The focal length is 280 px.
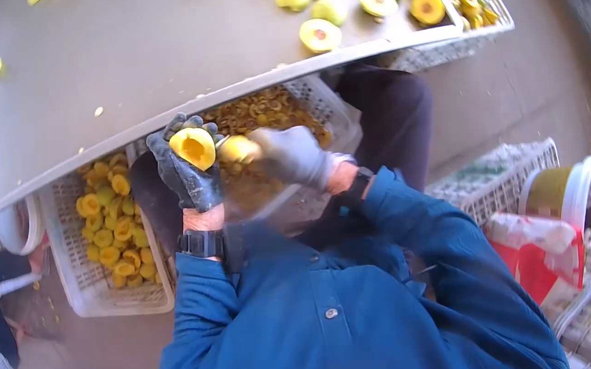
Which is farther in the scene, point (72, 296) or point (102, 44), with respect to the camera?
point (72, 296)

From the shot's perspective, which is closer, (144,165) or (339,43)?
(339,43)

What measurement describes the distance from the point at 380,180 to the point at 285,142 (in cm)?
14.1

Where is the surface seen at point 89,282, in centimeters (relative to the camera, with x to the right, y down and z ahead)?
(-61.6, 31.3, 65.5)

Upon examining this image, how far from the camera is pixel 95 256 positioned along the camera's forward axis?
705 mm

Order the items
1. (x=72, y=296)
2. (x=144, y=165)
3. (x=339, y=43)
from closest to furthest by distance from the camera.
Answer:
1. (x=339, y=43)
2. (x=144, y=165)
3. (x=72, y=296)

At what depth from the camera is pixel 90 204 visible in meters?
0.687

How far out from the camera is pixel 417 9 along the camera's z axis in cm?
44.3

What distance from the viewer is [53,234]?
0.565 m

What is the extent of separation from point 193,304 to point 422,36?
555 mm

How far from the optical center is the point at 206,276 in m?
0.342

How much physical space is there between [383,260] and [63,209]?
849 millimetres

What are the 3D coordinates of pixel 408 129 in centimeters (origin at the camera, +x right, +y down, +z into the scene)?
(19.0, -8.8, 43.9)

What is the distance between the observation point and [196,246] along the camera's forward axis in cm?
34.2

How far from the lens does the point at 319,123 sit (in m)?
0.774

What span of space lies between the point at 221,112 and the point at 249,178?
0.205m

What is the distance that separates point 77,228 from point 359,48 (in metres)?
0.905

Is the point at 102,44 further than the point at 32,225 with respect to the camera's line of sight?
No

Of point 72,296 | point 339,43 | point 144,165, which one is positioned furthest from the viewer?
point 72,296

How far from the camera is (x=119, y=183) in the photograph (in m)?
0.698

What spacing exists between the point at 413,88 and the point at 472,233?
25.6cm

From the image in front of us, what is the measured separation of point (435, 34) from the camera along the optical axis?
0.417m

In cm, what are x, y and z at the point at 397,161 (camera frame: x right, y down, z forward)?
(16.9, -3.7, 44.3)
